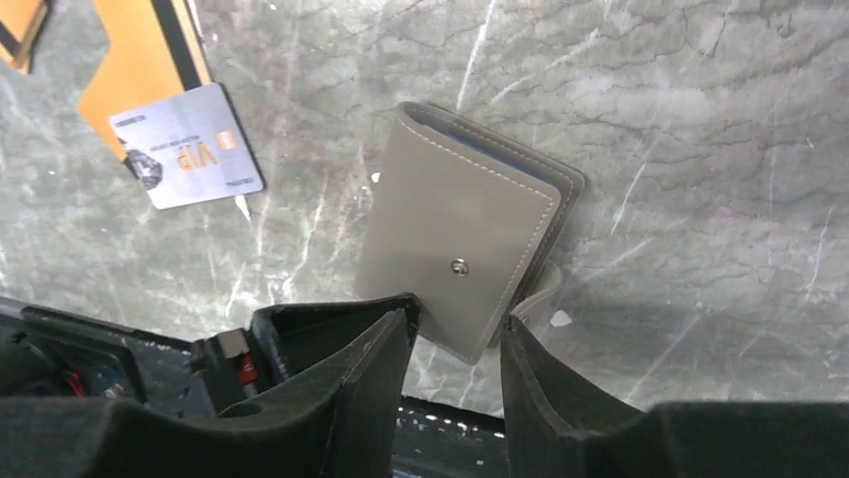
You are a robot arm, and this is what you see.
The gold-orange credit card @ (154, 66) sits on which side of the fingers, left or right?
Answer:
Left
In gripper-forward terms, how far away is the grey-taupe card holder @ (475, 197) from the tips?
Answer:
5.7 centimetres
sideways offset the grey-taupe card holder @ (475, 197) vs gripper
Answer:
Right by 0.8 centimetres
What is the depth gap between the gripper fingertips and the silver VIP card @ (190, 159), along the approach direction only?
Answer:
12.0 centimetres
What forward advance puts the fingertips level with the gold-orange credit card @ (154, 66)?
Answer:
13.9 centimetres
